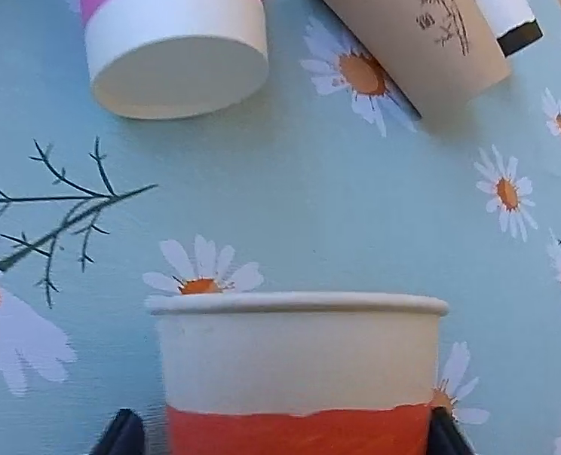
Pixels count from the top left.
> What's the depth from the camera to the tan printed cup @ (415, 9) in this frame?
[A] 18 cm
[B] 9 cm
[A]
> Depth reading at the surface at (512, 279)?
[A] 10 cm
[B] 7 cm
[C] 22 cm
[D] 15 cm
[C]
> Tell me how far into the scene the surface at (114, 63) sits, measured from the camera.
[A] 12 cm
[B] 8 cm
[A]
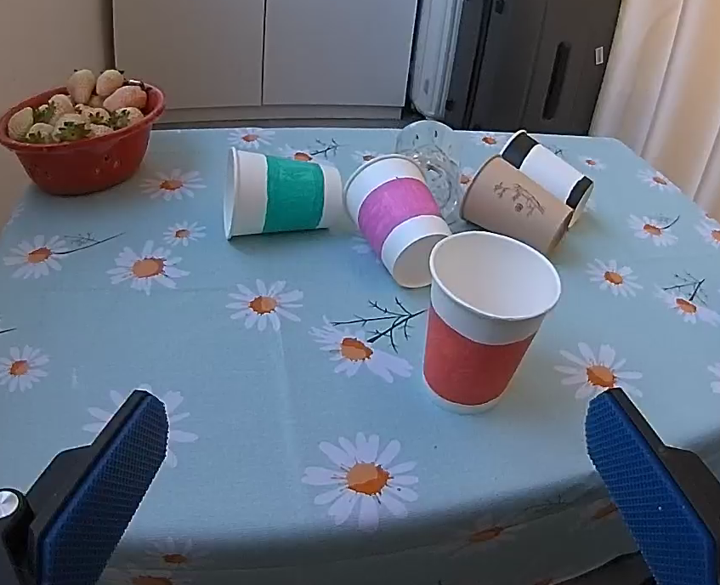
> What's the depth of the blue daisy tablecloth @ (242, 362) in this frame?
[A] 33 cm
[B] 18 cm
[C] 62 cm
[A]
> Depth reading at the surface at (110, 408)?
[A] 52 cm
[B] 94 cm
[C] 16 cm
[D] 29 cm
[D]
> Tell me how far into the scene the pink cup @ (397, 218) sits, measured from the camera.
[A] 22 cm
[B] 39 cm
[B]
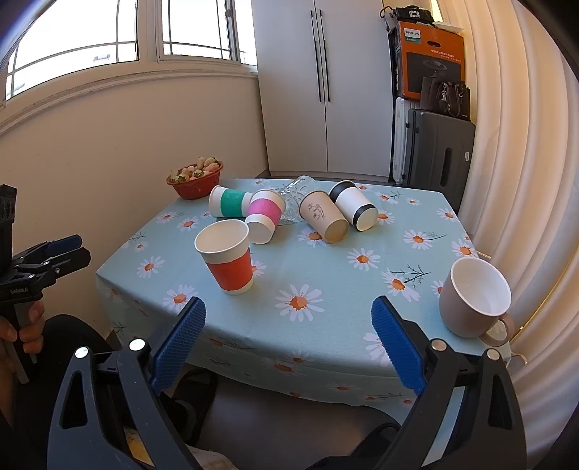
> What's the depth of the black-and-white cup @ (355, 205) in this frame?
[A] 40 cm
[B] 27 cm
[A]
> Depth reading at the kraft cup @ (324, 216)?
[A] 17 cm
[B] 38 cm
[B]
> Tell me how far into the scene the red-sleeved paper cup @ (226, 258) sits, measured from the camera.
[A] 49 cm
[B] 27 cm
[B]
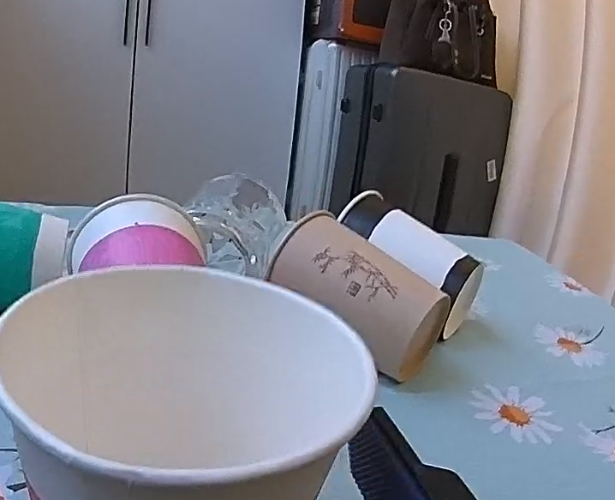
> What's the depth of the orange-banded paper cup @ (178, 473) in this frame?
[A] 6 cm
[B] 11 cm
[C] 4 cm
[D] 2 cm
[A]
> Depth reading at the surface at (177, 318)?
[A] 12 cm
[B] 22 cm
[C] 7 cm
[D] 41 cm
[A]
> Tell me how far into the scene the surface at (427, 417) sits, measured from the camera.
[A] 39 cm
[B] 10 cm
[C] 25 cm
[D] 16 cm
[C]
